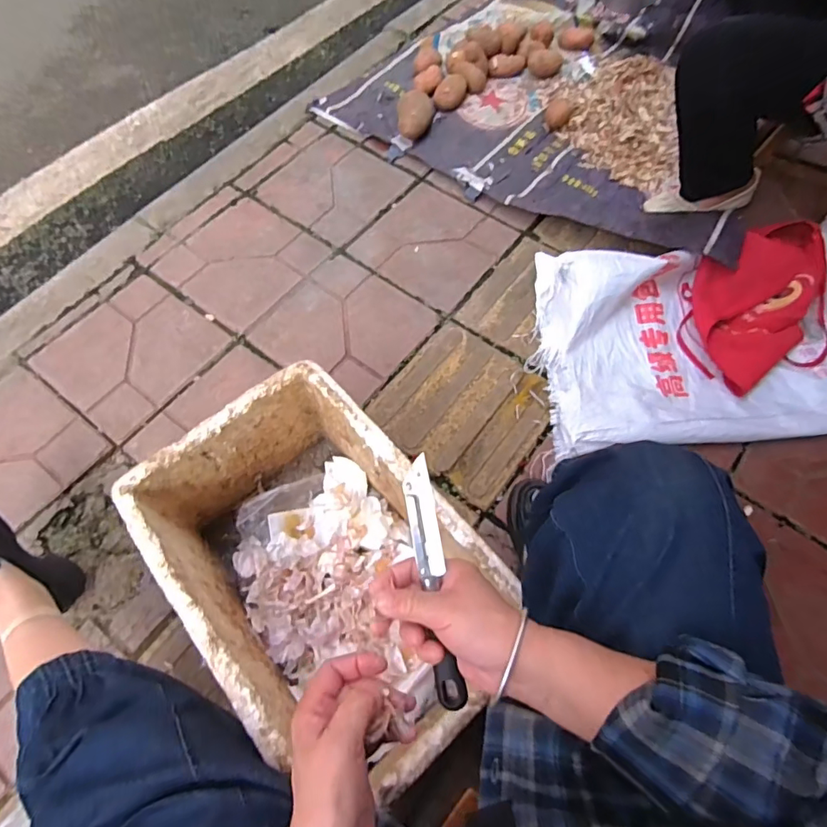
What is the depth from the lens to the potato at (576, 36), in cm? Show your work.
Opposite edges: (557, 38), (595, 38)
Actual span across the line of sight ~ 10.9 cm
Apparent span = 595 - 557 = 38 px
Focal length ~ 490 px
Distance = focal length * actual span / apparent span = 490 * 10.9 / 38 = 140.6 cm
